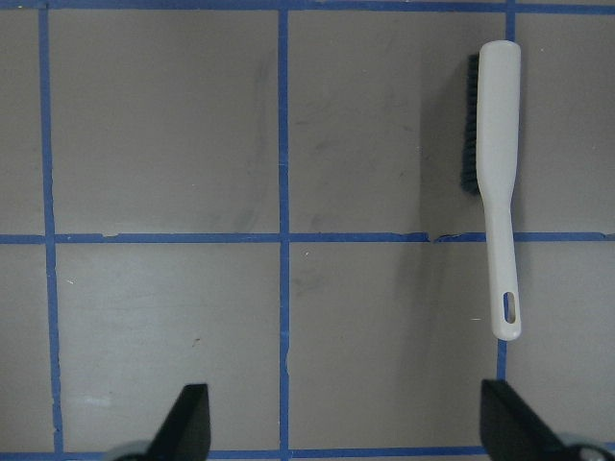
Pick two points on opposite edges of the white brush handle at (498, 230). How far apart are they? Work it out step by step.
Actual size ≈ 27.2 cm
Opposite edges: (498, 41), (498, 337)
Size in pixels = 337 - 41 = 296 px
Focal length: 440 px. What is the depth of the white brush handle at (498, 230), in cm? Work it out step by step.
Distance from the camera = focal length × actual size / size in pixels = 440 × 27.2 / 296 = 40.4 cm
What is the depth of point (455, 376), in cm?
48.9
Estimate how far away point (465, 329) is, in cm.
48.6
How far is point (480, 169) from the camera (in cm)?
42.1
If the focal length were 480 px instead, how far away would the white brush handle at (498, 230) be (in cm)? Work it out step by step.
Distance from the camera = focal length × actual size / size in pixels = 480 × 27.2 / 296 = 44.1 cm
